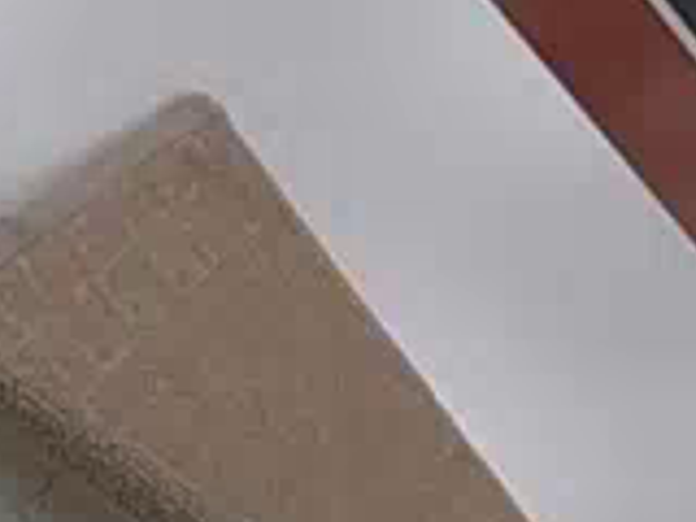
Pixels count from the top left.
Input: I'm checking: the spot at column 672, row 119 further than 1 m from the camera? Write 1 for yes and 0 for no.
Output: 1
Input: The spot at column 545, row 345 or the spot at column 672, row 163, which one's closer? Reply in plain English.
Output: Pretty sure it's the spot at column 545, row 345.
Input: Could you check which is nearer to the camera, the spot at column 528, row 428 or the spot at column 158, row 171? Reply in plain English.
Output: The spot at column 158, row 171 is closest.
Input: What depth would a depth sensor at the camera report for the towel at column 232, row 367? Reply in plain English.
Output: The camera is 0.404 m from the towel at column 232, row 367.
